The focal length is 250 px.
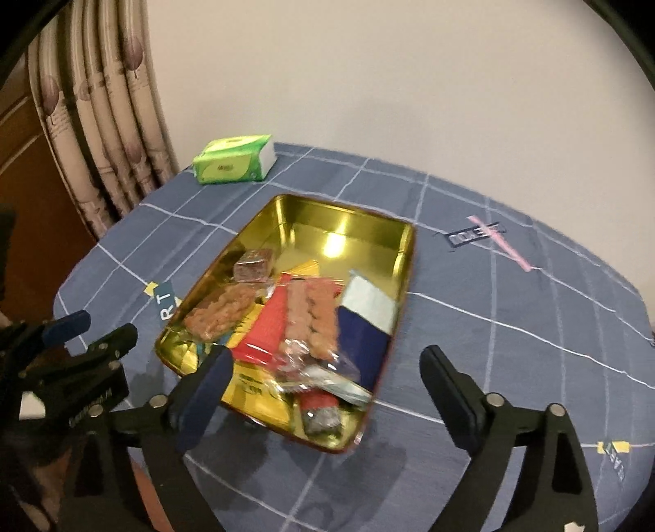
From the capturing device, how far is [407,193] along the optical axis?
39.0cm

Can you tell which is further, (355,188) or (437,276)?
(355,188)

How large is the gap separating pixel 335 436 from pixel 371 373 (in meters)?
0.052

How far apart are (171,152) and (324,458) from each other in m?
0.999

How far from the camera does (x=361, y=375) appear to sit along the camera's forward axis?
16.7 centimetres

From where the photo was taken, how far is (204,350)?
20.4 centimetres

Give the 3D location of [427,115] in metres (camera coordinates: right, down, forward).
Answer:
(0.183, -0.297, 0.361)

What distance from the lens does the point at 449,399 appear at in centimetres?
7.1

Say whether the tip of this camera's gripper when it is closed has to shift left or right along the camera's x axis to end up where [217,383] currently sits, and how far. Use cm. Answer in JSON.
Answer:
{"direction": "left", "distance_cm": 4.3}

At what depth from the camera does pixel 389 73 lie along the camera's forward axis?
13.04 inches

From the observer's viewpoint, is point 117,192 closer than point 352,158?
No

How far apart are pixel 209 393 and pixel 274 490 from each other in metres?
0.139

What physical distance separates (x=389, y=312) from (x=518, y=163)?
0.398 meters

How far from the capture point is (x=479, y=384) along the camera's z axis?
196 millimetres

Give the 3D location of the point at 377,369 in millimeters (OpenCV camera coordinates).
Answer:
(38, 67, 178)

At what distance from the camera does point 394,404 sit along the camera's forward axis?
192 mm

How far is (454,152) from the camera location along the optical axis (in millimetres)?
385

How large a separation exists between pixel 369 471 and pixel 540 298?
12.12 inches

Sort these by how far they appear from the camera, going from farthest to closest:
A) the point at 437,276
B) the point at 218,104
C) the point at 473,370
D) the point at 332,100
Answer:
1. the point at 218,104
2. the point at 332,100
3. the point at 437,276
4. the point at 473,370

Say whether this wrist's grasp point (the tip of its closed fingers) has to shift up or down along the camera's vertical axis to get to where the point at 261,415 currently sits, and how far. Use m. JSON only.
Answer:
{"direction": "down", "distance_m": 0.062}

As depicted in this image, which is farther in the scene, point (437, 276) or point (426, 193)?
point (426, 193)

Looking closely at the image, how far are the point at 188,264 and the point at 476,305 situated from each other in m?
0.353

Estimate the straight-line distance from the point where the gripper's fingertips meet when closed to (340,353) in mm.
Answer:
47

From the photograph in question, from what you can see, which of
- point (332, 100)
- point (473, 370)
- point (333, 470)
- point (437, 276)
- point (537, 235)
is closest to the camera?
point (333, 470)

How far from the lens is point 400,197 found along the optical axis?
0.382 metres

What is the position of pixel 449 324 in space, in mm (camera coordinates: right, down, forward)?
(129, 47, 240)

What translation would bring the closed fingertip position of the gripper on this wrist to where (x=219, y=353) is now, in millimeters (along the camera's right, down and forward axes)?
(-44, -7, -37)
